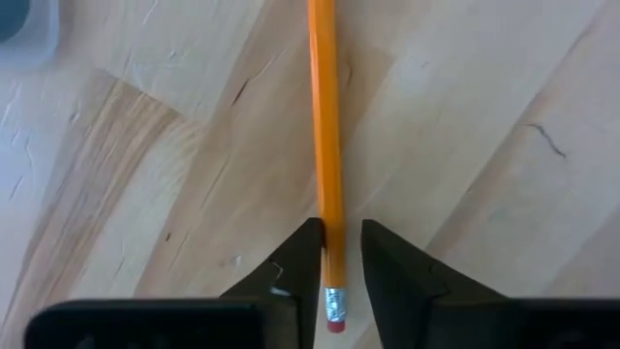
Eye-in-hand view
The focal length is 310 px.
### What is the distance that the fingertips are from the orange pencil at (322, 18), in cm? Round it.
7 cm

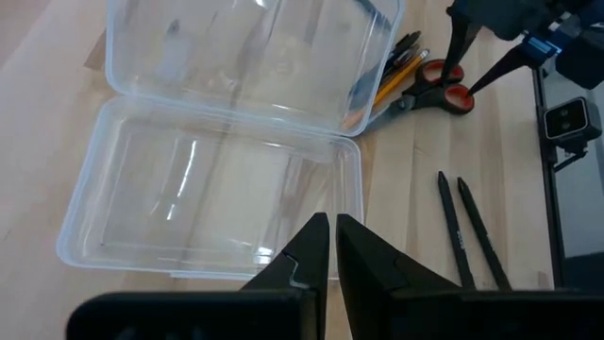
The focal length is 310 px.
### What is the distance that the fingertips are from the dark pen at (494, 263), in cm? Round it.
28 cm

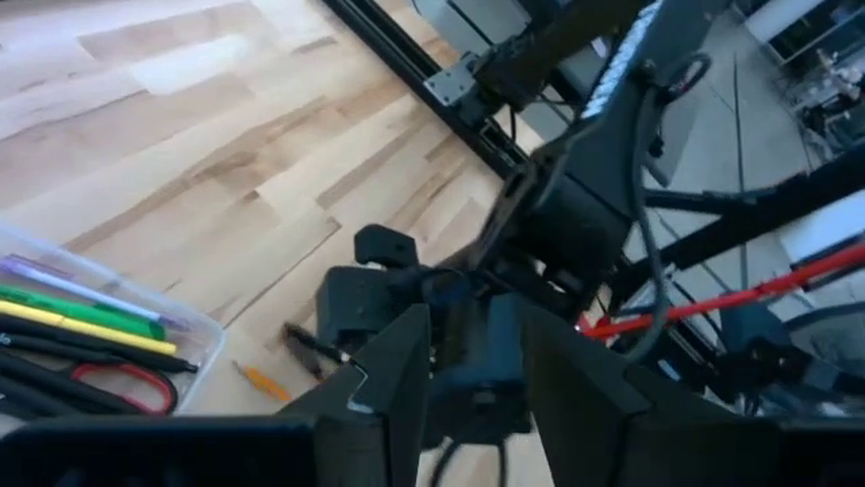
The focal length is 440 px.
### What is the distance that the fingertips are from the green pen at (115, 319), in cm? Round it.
33 cm

